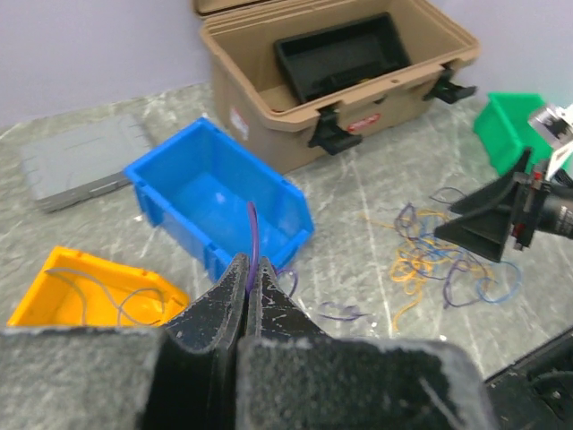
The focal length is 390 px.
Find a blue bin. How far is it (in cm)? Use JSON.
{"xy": [199, 178], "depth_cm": 66.7}
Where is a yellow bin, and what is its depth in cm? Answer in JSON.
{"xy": [66, 300], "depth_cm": 53.3}
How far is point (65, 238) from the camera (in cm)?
58.5
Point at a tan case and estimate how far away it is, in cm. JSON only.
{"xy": [280, 127], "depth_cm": 53.4}
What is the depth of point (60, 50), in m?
0.624
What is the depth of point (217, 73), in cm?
64.2
